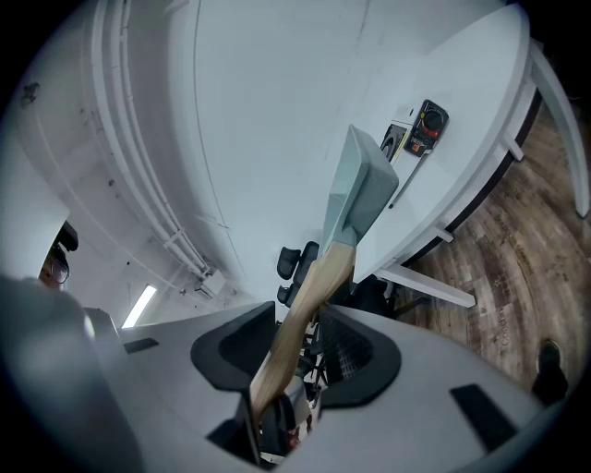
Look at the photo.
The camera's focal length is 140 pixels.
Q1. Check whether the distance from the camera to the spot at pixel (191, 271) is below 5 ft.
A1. no

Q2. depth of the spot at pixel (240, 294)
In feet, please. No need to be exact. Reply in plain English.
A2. It's roughly 18 ft from the lens.

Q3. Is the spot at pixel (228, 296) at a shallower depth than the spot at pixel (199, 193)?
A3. no

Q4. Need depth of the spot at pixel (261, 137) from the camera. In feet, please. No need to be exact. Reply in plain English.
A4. Its depth is about 3 ft.

